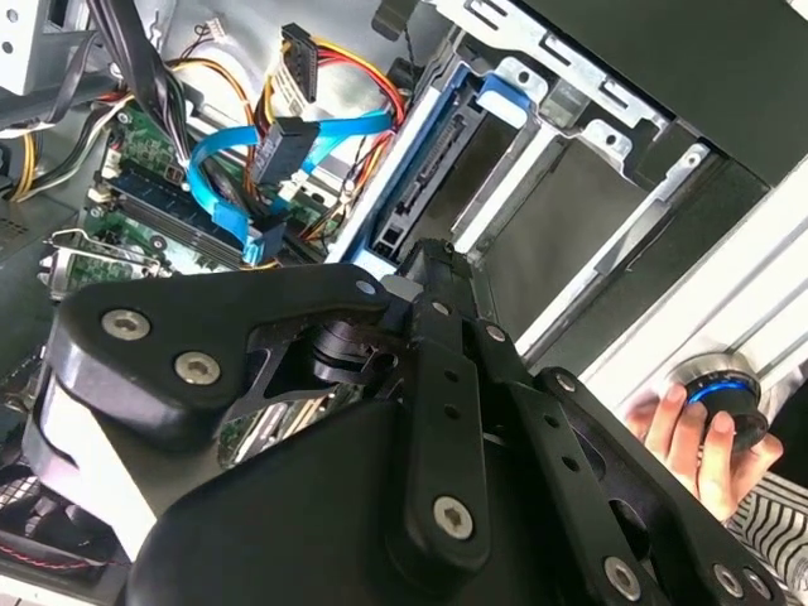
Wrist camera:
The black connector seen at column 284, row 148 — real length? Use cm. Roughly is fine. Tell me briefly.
About 2 cm, I think.
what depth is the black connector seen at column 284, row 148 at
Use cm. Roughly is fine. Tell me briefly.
About 15 cm.
